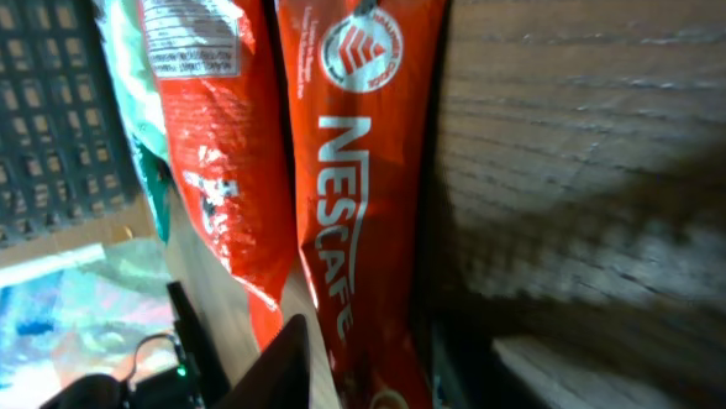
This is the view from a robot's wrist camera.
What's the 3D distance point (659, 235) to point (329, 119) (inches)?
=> 2.2
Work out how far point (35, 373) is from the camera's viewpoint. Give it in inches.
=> 36.3
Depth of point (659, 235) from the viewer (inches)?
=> 2.0
